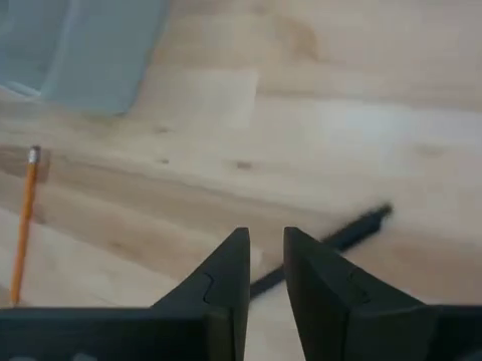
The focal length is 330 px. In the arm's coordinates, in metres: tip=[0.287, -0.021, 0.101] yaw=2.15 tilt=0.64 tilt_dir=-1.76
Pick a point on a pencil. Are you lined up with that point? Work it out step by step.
Pencil: at (34, 151)
Going straight down, the gripper lands at: (336, 221)
Error right in the picture: about -0.325 m
Error up in the picture: about 0.069 m
Picture right, in the arm's axes = (cos(yaw), sin(yaw)) = (cos(2.15), sin(2.15)) = (-0.547, 0.837)
Picture up, in the arm's axes = (-sin(yaw), cos(yaw)) = (-0.837, -0.547)
Move = error right * picture right + error up * picture up = -0.325 * (-0.547, 0.837) + 0.069 * (-0.837, -0.547) = (0.120, -0.310) m
Target = tip + move = (0.287, -0.021) + (0.120, -0.310) = (0.407, -0.331) m
Distance to move = sqrt(0.120^2 + (-0.310)^2) = 0.332 m
Lined up (within 0.02 m)? 0.332 >= 0.02, so no
